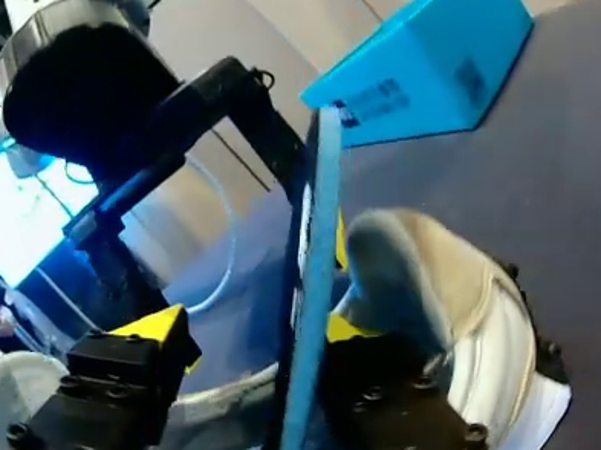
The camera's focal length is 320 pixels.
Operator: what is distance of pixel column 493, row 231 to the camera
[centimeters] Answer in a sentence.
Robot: The distance from the camera to pixel column 493, row 231 is 20.7 centimeters.
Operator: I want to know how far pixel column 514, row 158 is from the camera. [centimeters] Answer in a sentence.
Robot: Measured from the camera, pixel column 514, row 158 is 23.5 centimeters away.
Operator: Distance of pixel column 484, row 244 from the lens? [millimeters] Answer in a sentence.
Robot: Pixel column 484, row 244 appears at a camera distance of 206 millimeters.
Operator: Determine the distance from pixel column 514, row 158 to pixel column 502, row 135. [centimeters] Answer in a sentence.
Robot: Between pixel column 514, row 158 and pixel column 502, row 135, the distance is 5.0 centimeters.
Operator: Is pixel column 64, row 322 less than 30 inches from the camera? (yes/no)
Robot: no
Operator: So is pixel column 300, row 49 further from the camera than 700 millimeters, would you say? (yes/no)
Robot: yes
